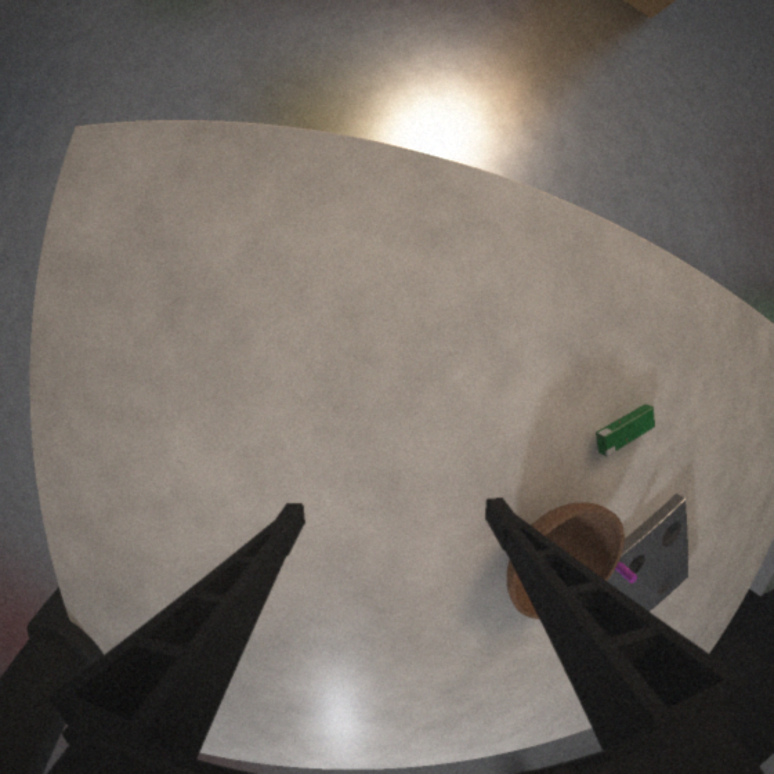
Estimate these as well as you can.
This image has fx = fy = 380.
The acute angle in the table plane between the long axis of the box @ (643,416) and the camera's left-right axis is 20 deg.
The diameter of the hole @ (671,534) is 0.03 m.
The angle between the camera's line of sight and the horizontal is 77 deg.
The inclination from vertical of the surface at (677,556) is 90 deg.
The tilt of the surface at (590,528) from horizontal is 44 deg.
